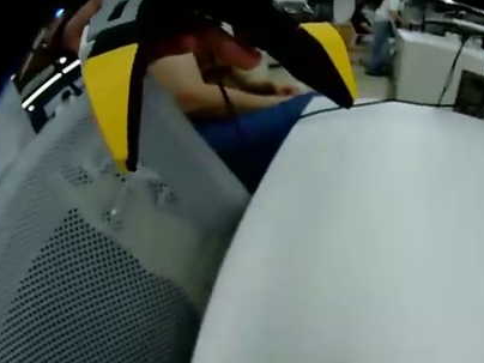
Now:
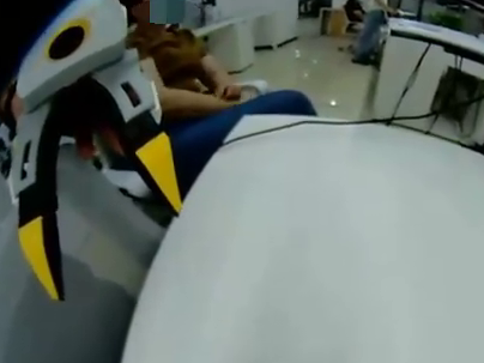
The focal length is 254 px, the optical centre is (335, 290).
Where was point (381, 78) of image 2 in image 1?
[401, 87]
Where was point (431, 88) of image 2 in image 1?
[455, 93]
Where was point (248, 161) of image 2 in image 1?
[336, 130]
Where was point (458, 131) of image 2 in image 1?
hidden
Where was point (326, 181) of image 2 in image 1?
[430, 152]
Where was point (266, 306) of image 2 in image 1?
[417, 269]
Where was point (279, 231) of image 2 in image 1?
[404, 193]
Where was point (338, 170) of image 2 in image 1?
[436, 144]
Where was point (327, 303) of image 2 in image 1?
[480, 265]
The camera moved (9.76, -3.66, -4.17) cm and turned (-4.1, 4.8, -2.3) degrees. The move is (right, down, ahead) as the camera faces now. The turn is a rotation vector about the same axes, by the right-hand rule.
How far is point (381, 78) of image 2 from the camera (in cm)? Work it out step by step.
Same point in image 1: (401, 87)
Lens distortion: too large to triangulate
Depth by eye ≈ 147.0 cm
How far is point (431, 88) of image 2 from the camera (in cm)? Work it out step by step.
Same point in image 1: (455, 93)
Lens distortion: too large to triangulate
Depth by eye ≈ 131.7 cm
